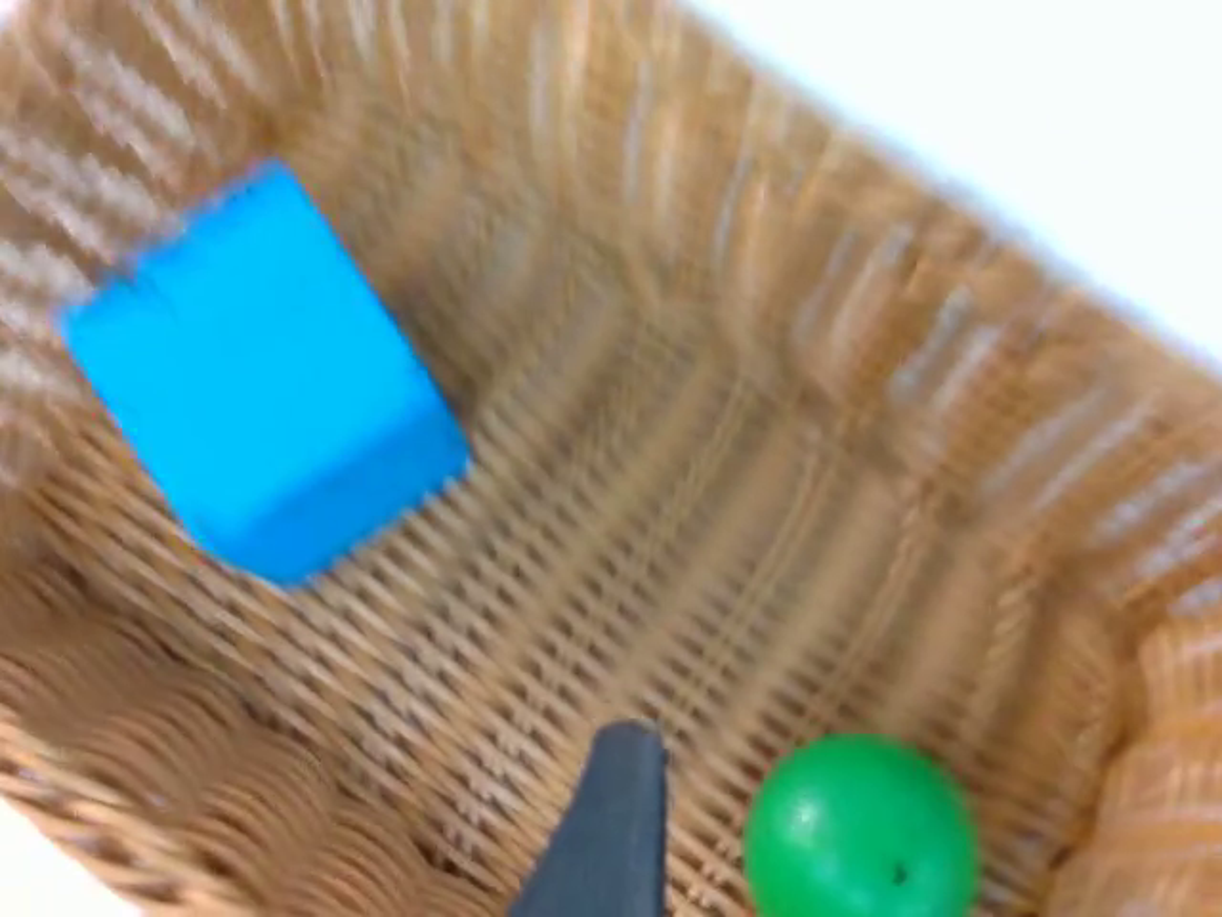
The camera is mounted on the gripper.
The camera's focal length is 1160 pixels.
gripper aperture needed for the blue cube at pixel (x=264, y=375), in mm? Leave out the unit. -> 51
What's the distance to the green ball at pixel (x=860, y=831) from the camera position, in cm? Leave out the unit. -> 21.9
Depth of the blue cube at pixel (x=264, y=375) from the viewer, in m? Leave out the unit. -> 0.213
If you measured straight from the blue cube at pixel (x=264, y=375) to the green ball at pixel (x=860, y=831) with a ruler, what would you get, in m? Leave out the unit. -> 0.139
